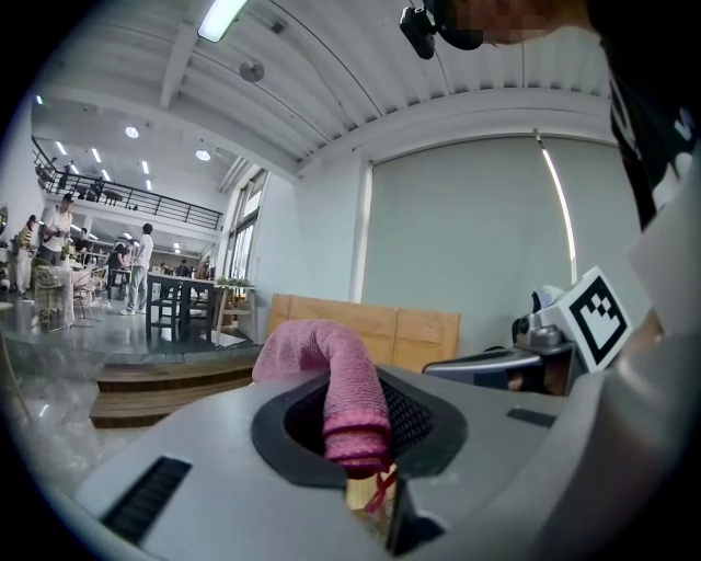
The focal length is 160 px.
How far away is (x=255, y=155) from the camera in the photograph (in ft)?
5.186

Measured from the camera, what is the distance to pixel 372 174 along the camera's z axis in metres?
1.639

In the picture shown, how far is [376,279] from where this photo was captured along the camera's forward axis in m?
1.463

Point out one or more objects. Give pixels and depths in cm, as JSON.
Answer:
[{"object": "pink cloth", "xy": [342, 381], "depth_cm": 7.2}]

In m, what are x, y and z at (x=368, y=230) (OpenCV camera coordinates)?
(0.161, -0.487, 1.575)

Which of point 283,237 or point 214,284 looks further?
point 283,237

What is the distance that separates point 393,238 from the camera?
4.656 feet

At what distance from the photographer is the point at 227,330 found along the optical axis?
7.504 feet

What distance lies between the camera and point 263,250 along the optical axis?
2499 mm

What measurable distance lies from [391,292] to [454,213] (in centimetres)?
83.2

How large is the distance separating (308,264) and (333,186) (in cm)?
93.0

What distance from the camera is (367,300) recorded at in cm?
148.1

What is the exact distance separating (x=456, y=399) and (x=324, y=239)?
172.5 cm

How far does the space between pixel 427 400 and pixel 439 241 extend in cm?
136.2

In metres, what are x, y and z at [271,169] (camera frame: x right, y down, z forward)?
(-1.115, -1.529, 1.883)

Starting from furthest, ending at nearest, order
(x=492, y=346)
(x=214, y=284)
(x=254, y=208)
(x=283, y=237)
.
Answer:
1. (x=254, y=208)
2. (x=283, y=237)
3. (x=214, y=284)
4. (x=492, y=346)

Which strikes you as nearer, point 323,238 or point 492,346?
point 492,346

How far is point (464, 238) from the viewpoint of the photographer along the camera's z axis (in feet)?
3.573
